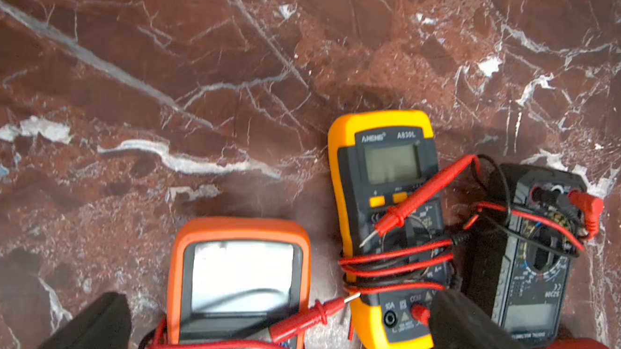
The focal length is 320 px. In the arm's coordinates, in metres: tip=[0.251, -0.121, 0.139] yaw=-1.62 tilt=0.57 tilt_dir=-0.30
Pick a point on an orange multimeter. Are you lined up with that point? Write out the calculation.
Orange multimeter: pixel (241, 262)
Spot straight below the gripper: (254, 237)
Gap right in the picture: about -0.007 m
Gap up in the picture: about -0.013 m
Picture right, in the arm's axes = (cos(yaw), sin(yaw)) = (cos(-1.62), sin(-1.62)) = (-0.049, -0.999)
Picture up, in the arm's axes = (-sin(yaw), cos(yaw)) = (0.999, -0.049)
Move = gap right * picture right + gap up * picture up = -0.007 * (-0.049, -0.999) + (-0.013) * (0.999, -0.049) = (-0.013, 0.008) m
Target = tip + move = (0.251, -0.121) + (-0.013, 0.008) = (0.238, -0.113) m
Length of the move = sqrt((-0.013)^2 + 0.008^2) = 0.015 m
Lined up (within 0.02 m)? 0.015 < 0.02, so yes
